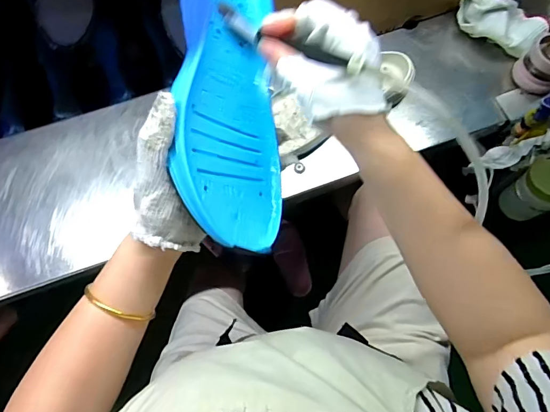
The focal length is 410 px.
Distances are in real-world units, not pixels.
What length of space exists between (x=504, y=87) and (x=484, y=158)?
0.393 ft

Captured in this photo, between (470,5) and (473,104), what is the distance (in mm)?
154

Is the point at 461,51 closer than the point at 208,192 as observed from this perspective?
No

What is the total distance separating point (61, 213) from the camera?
57.8 centimetres

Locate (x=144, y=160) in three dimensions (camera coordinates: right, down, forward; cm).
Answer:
(-9.6, -3.4, 29.5)

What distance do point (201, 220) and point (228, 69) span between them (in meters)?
0.138

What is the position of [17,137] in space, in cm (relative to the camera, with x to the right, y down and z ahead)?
(-39.7, -10.7, 61.0)

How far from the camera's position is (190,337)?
639 mm

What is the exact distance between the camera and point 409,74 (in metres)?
0.602

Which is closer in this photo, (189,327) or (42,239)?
(42,239)

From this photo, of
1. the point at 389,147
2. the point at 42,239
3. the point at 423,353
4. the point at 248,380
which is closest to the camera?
the point at 248,380

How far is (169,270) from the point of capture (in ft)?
1.186

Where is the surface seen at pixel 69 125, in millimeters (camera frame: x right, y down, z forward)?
(-318, -126, 615)

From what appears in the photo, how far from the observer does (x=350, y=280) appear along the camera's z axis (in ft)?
1.879

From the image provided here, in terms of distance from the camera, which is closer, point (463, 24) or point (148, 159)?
point (148, 159)

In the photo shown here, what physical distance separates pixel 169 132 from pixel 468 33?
593 millimetres

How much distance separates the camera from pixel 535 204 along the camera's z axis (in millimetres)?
708

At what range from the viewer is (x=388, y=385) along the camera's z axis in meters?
0.271

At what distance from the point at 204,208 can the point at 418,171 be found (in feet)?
0.514

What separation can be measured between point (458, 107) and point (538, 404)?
0.500 meters

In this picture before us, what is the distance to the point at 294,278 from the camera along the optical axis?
1264 millimetres

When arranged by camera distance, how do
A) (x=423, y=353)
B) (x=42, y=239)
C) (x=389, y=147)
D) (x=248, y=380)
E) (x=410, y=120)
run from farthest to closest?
(x=410, y=120), (x=42, y=239), (x=423, y=353), (x=389, y=147), (x=248, y=380)

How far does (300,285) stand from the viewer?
1.253 meters
